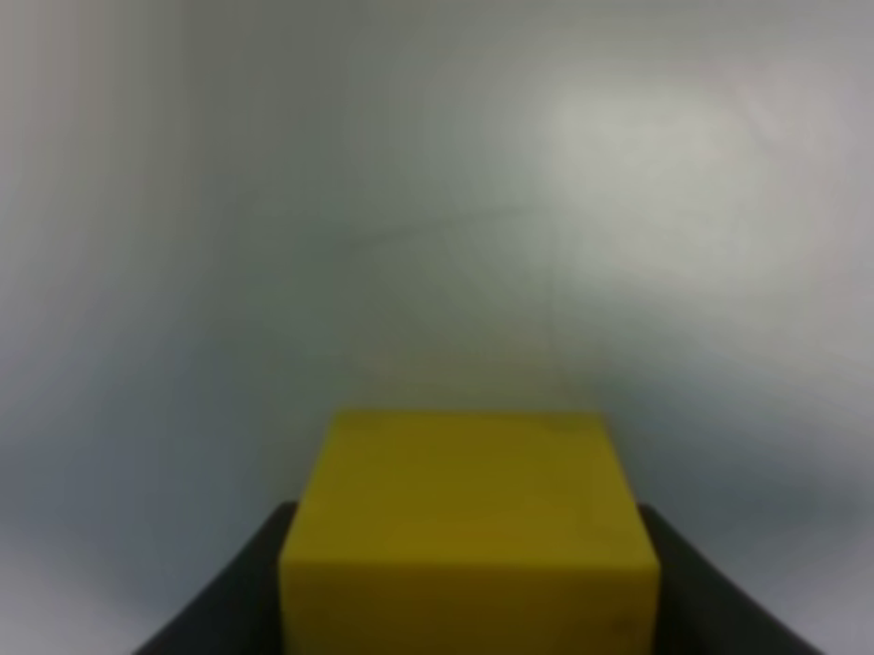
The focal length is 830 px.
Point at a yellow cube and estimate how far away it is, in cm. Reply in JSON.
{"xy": [451, 532], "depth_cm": 9.9}
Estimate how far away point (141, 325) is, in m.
0.13
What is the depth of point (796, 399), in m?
0.13
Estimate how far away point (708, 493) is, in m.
0.14
